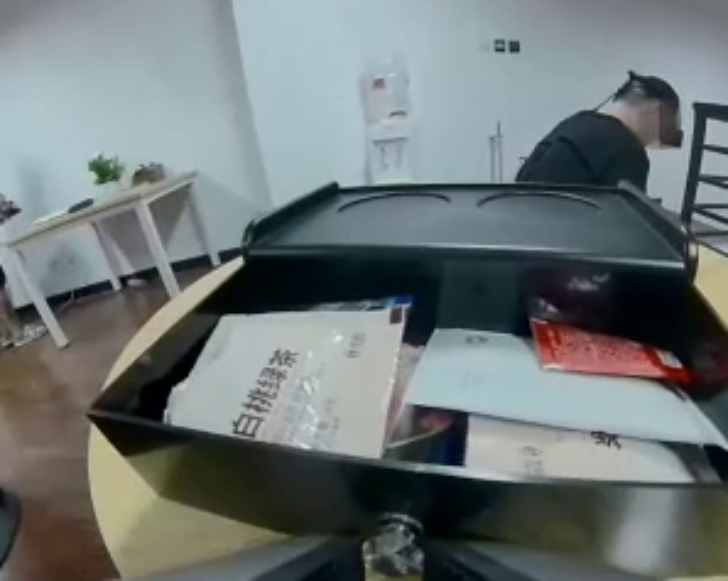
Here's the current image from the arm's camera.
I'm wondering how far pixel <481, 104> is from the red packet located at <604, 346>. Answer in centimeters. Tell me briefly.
approx 293 centimetres
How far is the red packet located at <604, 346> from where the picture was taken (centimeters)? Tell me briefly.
I'd estimate 15 centimetres.
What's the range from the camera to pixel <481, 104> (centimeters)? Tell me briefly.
Around 260 centimetres.
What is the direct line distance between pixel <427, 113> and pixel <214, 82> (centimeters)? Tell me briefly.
Roughly 150 centimetres.
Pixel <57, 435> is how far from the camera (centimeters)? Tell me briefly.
About 126 centimetres.
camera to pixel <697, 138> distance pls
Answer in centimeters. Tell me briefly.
Depth: 154 centimetres.
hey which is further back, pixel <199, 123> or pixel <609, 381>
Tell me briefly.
Pixel <199, 123> is further.
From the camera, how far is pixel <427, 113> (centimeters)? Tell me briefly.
It's about 261 centimetres away.
